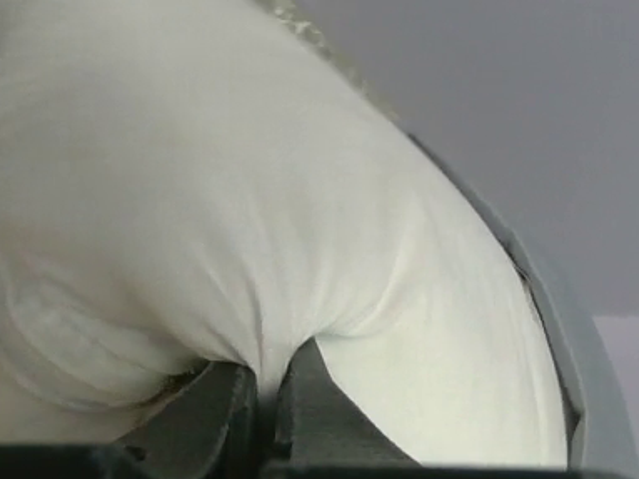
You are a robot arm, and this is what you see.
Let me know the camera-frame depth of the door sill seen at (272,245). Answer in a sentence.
I can't tell, because I don't see any door sill.
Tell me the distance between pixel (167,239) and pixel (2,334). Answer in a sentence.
The distance is about 5.1 centimetres.
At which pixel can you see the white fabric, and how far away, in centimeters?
(192,221), 14.0 centimetres
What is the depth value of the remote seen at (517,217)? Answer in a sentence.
I can't find the remote in this picture.
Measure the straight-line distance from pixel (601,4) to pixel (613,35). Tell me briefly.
Somewhere around 3.5 centimetres.
